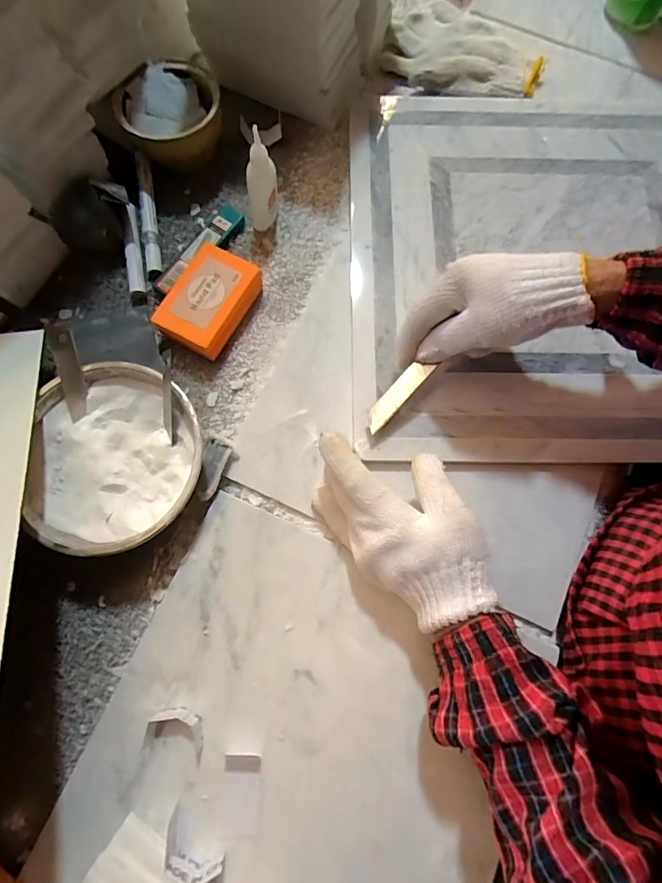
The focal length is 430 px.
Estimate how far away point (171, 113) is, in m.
0.411
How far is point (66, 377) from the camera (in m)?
0.338
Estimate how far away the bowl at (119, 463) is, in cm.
34.4
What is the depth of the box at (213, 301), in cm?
39.5
